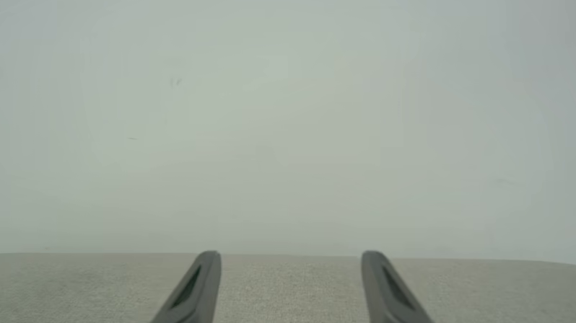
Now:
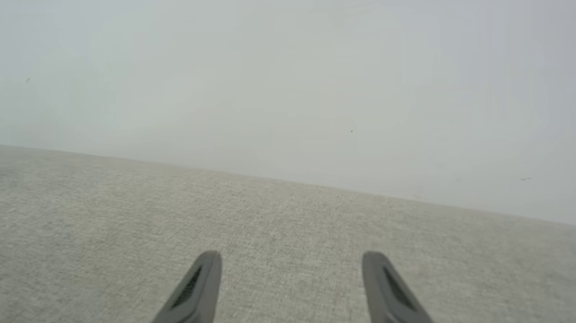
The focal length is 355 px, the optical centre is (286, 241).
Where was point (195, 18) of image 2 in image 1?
[177, 158]
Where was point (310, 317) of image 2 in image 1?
[267, 318]
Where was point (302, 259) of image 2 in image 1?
[262, 298]
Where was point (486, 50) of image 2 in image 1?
[354, 163]
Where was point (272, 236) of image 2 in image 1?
[247, 289]
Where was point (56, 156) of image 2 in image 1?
[106, 260]
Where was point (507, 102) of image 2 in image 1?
[373, 189]
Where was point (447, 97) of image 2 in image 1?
[339, 190]
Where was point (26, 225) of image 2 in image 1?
[127, 302]
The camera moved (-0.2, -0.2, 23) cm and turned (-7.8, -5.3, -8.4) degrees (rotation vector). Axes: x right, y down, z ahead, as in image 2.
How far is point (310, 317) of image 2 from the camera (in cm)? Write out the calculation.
Match in image 1: (267, 318)
Lens distortion: small
Corrected for the turn = (267, 318) rotated by (7.8, 5.3, 8.4) degrees = (293, 267)
Shift in y = 267 - 317 = -50 px
Pixels from centre = 267 - 241 = 26 px
Depth = (focal length · move down - pixels from centre · move ahead) / shift = (355 · (-0.2) - 26 · 23) / (-50) = (-71 - 598) / (-50) = -669 / (-50) = 13.4 cm
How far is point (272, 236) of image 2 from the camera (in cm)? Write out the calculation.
Match in image 1: (247, 289)
Lens distortion: small
Corrected for the turn = (247, 289) rotated by (7.8, 5.3, 8.4) degrees = (277, 237)
Shift in x = 277 - 272 = 5 px, too small to triangulate
Estimated depth ≈ 19.6 cm
